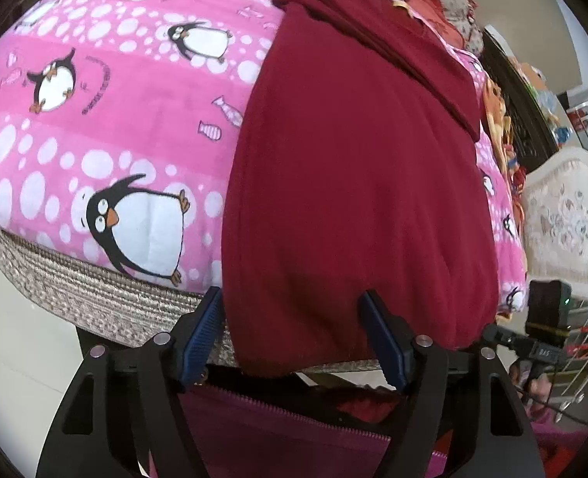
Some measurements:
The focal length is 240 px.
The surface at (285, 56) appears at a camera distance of 141 mm.
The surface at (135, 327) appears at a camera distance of 90 mm.
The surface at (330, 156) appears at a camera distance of 141 mm.
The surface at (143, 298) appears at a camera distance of 93 mm.
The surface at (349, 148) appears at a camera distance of 149 mm.
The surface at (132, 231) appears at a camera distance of 91 mm.
